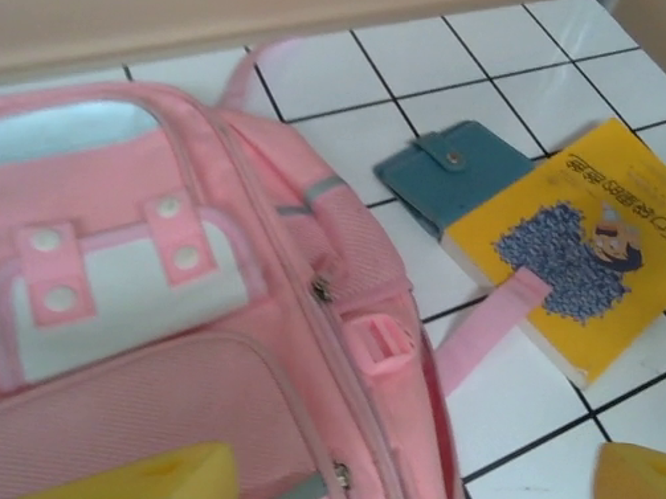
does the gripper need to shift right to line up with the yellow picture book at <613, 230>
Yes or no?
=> yes
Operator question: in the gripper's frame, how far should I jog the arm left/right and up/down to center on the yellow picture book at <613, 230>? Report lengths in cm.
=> right by 15.4 cm, down by 7.3 cm
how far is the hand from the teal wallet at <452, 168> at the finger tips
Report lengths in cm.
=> 32.6 cm
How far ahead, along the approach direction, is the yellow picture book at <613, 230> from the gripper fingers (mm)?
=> 304 mm
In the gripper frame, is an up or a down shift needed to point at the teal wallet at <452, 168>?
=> down
